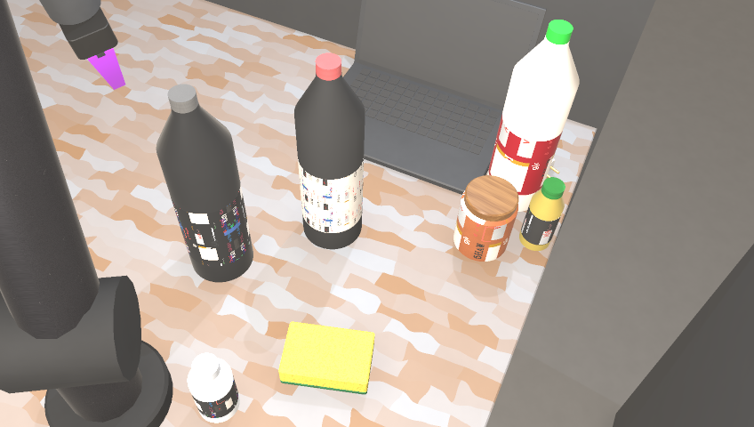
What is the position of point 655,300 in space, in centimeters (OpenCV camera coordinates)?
(85.9, 26.7, 206.5)

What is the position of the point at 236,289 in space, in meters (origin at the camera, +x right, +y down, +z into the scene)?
(-0.196, 0.106, 0.938)

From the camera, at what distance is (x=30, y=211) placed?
1.853ft

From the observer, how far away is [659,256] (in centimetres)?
216.9

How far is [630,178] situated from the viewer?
7.805 ft

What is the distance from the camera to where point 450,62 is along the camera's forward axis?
115.9cm

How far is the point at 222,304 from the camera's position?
0.922 metres

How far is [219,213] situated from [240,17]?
24.99 inches

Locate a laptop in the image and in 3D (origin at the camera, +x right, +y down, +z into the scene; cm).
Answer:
(438, 82), at (11.0, -23.3, 118.8)

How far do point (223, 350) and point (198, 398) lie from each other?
0.380ft

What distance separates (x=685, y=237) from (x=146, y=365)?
6.280 feet

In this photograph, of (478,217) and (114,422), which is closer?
(114,422)

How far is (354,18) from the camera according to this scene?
1.309 metres

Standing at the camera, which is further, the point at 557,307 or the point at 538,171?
the point at 557,307

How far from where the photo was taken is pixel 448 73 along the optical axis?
3.844 feet

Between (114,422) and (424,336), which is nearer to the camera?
(114,422)

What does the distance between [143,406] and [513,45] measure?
77.2 cm

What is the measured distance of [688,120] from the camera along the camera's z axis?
257.8cm
